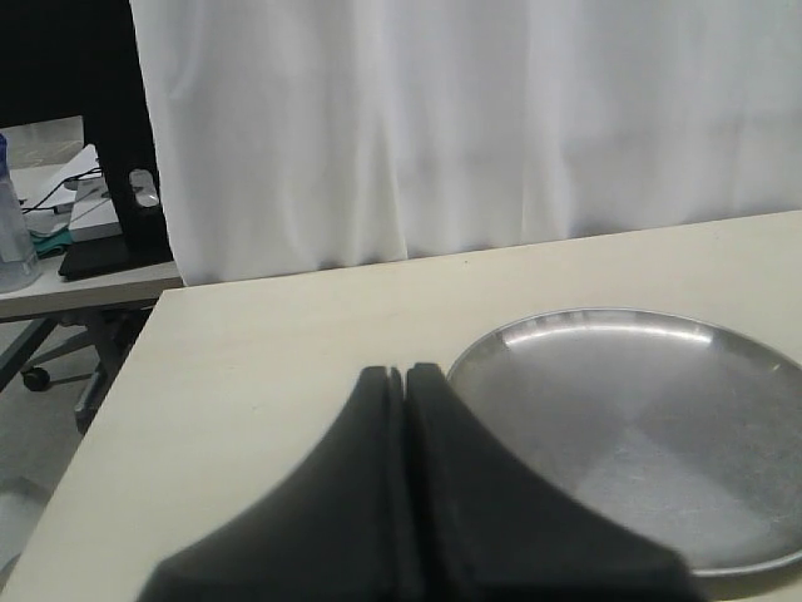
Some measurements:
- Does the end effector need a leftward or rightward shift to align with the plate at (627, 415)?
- Right.
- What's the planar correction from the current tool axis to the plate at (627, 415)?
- 0.154 m right; 0.168 m down.
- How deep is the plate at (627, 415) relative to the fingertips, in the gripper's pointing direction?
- 0.262 m.
